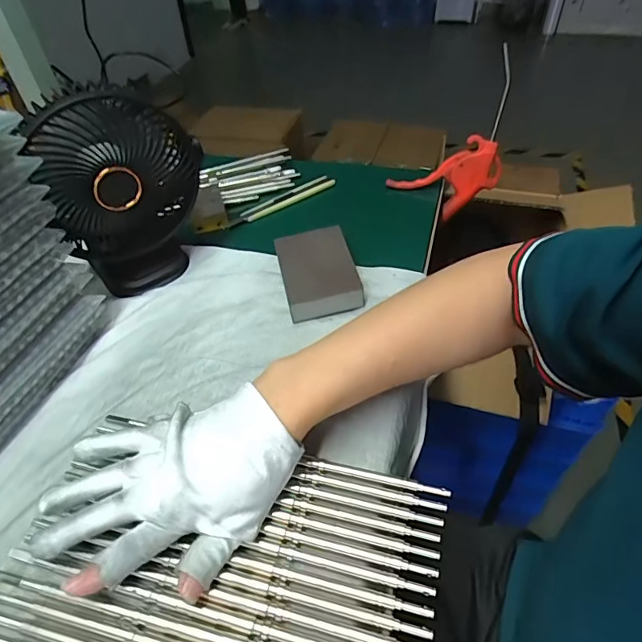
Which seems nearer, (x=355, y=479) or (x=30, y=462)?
(x=355, y=479)

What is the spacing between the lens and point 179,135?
40.6 centimetres

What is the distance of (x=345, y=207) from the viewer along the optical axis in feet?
1.929

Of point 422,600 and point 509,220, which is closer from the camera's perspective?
point 422,600

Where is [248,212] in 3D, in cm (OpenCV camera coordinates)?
(-8.9, -13.2, 56.2)

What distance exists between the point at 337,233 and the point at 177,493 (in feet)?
0.953

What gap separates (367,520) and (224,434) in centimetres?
10.6

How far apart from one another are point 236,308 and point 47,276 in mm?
157

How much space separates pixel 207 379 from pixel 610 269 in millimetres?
300

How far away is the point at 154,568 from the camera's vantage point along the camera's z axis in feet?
0.930

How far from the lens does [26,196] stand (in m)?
0.328

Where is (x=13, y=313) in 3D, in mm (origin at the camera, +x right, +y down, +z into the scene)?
(-229, -6, 342)

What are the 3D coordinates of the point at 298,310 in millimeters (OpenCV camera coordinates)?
(-21, -9, 412)

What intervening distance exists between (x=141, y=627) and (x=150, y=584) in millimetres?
22

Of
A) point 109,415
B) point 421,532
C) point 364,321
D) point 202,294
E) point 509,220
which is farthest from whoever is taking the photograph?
point 509,220

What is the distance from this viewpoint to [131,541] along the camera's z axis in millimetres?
271

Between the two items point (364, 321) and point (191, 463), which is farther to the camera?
point (364, 321)

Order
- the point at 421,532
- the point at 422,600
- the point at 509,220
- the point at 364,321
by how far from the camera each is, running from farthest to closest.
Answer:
the point at 509,220 → the point at 364,321 → the point at 421,532 → the point at 422,600

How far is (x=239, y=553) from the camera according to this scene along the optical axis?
0.931 ft

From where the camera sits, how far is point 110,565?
0.266 m

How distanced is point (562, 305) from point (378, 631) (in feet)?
0.681

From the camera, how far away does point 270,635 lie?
254 mm

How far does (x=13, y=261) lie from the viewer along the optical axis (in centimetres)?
33.1
